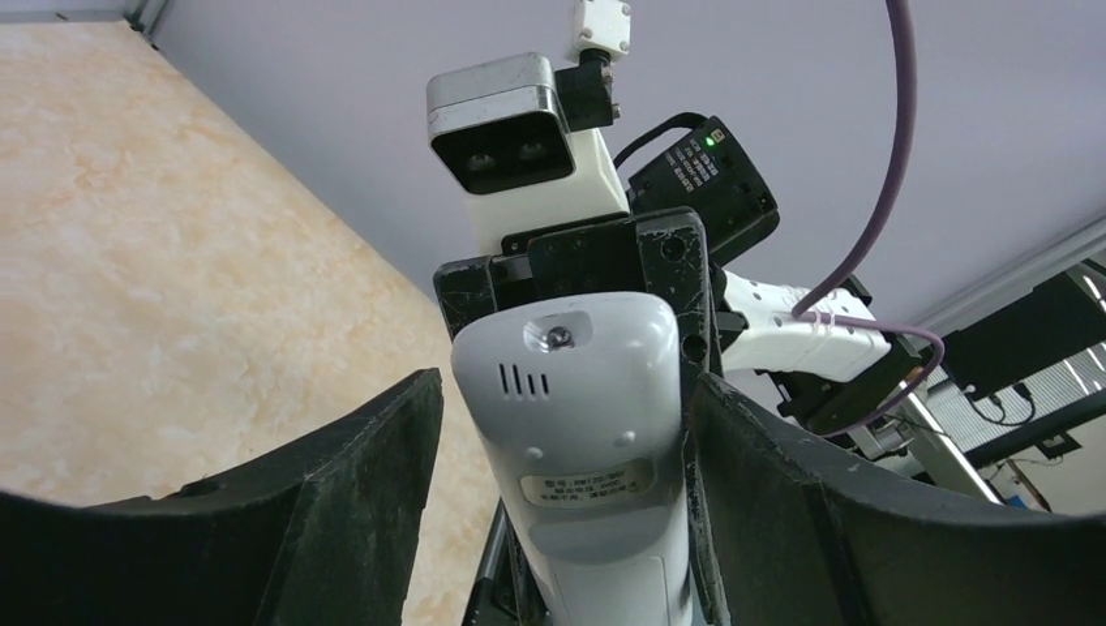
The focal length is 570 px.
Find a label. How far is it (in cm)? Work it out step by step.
Location: (612, 485)
Endpoints: (526, 496), (654, 477)
Apparent size = sqrt((654 - 526)**2 + (496 - 477)**2) = 129 px
Actual size ~ 2.8 cm
Distance = focal length * actual size / apparent size = 570 * 2.8 / 129 = 12.4 cm
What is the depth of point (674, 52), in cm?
67.6
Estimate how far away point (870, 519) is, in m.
0.07
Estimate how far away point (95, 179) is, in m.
0.53
